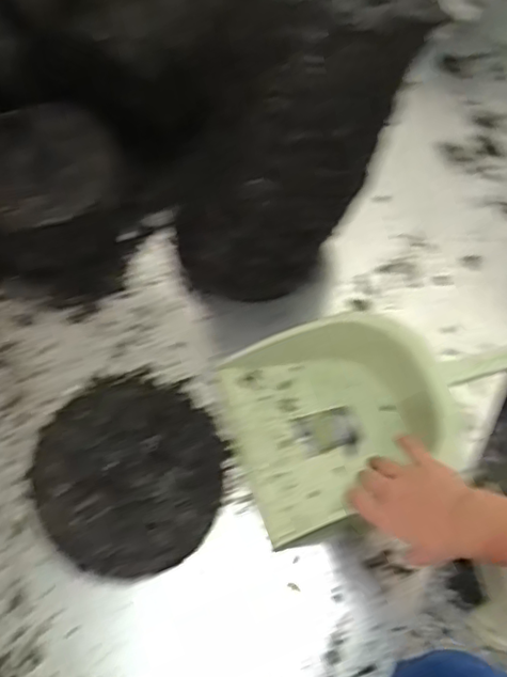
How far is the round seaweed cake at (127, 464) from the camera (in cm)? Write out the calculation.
Edge pixels: (125, 373), (127, 580)
Real span ≈ 21.7 cm
Apparent span = sqrt((127 - 125)^2 + (580 - 373)^2) = 207 px
Focal length ≈ 640 px
Depth = focal length * real span / apparent span = 640 * 21.7 / 207 = 67.1 cm
